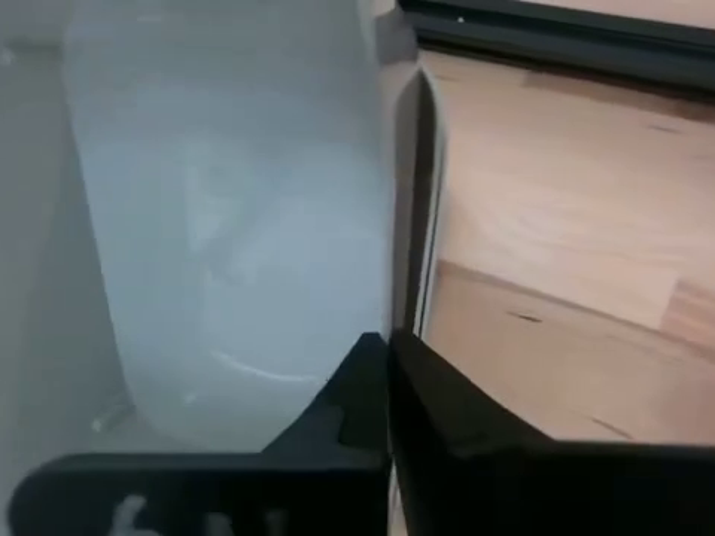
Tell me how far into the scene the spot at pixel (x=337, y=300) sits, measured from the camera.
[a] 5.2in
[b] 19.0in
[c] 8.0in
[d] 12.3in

[c]

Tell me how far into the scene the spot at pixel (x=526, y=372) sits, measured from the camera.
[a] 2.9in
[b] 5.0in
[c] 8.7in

[c]

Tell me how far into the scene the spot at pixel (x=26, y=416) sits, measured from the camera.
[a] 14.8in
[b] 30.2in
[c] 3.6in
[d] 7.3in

[d]

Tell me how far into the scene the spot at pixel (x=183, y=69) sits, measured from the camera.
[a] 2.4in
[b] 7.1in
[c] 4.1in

[b]

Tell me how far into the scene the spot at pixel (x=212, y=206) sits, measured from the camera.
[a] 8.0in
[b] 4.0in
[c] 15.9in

[a]

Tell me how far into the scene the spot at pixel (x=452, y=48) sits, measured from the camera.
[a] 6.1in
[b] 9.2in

[b]

